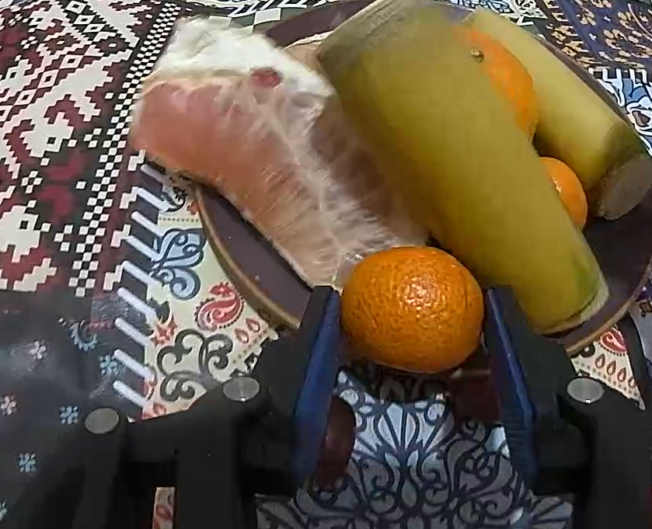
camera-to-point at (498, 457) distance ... 0.134 metres
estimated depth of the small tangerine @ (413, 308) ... 0.108 metres
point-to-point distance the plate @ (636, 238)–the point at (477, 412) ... 0.094 metres
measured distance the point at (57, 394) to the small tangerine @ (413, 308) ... 0.113 metres
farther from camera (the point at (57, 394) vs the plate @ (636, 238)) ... The plate @ (636, 238)
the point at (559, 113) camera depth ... 0.163 metres
